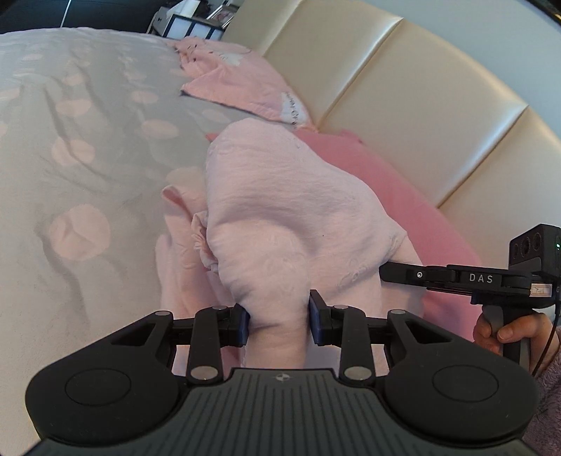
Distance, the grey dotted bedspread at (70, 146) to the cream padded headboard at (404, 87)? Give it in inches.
30.4 in.
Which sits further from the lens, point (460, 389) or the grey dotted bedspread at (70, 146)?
The grey dotted bedspread at (70, 146).
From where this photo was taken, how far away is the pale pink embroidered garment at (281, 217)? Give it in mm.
139 mm.
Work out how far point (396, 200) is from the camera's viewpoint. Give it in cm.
41.2 cm.
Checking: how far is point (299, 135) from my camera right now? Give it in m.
0.490 m.
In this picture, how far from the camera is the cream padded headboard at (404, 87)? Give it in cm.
59.3 cm.
